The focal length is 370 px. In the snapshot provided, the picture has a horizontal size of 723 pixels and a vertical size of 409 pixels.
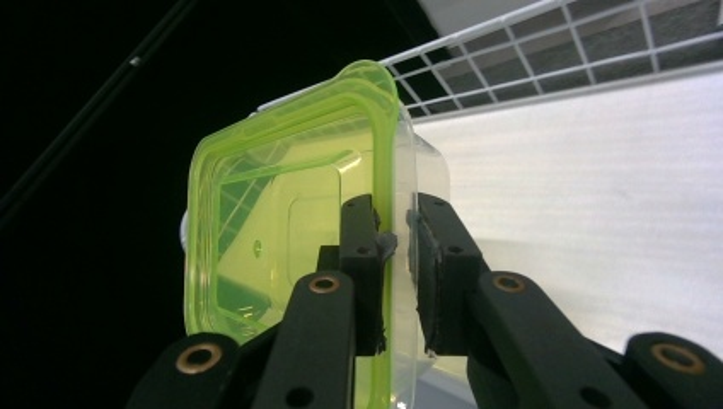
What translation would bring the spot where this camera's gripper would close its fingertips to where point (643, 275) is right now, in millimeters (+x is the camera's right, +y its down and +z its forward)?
(87, 18, 12)

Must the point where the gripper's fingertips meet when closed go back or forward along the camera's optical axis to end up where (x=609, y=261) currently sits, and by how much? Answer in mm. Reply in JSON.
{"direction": "forward", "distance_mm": 21}

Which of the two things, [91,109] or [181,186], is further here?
[181,186]

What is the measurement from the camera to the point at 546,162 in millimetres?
173

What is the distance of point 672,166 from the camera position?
0.450ft

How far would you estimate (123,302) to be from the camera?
103.2 centimetres

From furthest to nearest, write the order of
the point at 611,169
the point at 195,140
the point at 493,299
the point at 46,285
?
the point at 195,140
the point at 46,285
the point at 611,169
the point at 493,299

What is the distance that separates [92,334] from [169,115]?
0.64m

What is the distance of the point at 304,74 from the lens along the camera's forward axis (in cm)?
135.7

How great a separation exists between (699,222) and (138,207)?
1.19m

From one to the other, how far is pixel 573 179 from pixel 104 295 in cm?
118.6

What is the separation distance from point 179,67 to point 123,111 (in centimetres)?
20.8

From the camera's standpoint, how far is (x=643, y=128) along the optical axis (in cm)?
15.2

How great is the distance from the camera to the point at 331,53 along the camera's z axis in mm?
1423

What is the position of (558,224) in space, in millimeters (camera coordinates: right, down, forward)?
(82, 8, 154)

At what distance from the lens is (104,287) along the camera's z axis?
1.00m

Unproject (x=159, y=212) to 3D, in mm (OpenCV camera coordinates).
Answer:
(-591, 24, 1084)

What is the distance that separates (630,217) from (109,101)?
118.6 cm

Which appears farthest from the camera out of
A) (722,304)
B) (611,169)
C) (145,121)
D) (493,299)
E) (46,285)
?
(145,121)

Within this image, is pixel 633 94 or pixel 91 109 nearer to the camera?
pixel 633 94

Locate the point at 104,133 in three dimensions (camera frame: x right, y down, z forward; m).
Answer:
(-0.687, -0.189, 0.988)

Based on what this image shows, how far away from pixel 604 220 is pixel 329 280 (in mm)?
121

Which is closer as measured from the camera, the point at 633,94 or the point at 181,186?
the point at 633,94

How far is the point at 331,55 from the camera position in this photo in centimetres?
142.3

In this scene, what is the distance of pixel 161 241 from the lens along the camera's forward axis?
1089 mm

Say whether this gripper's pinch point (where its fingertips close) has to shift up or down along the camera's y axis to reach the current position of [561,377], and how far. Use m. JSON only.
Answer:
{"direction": "down", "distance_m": 0.016}

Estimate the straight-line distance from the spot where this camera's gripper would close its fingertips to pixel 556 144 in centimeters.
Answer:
11.1
